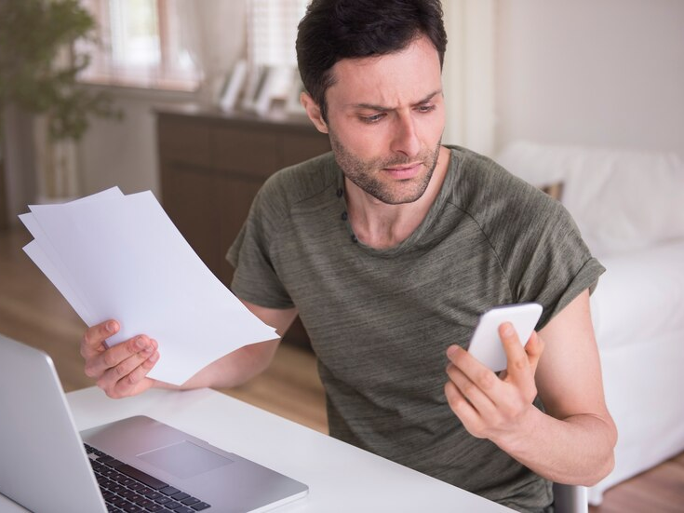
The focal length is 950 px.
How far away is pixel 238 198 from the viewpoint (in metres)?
4.08

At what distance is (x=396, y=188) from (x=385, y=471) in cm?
40

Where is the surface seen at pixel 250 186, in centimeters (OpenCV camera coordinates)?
(-38, -29, 400)

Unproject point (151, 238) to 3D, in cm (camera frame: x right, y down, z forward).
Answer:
(-21, -2, 107)

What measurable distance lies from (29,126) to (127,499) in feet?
20.2

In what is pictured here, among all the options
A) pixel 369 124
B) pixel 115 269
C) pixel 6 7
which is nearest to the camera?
pixel 115 269

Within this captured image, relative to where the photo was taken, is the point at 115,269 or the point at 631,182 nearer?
the point at 115,269

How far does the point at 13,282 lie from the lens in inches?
203

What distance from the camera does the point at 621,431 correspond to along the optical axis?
2.52 meters

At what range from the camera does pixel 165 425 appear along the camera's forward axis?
4.13 ft

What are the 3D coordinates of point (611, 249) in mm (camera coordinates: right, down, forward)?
(824, -23, 2893)

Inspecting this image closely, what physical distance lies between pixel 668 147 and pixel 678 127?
0.25 ft

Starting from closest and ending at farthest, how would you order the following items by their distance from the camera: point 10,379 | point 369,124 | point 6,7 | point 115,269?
1. point 10,379
2. point 115,269
3. point 369,124
4. point 6,7

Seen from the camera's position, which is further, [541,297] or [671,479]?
[671,479]

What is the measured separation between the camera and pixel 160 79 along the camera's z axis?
18.5 ft

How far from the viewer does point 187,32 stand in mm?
4875

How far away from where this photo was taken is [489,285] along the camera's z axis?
1306 millimetres

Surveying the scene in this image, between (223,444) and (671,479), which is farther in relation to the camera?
(671,479)

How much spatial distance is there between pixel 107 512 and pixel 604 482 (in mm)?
1832

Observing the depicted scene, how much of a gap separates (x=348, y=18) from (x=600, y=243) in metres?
1.84

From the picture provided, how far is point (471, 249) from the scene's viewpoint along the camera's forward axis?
52.2 inches

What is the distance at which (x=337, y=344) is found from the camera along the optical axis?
1433 millimetres

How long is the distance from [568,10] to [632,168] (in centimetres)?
70
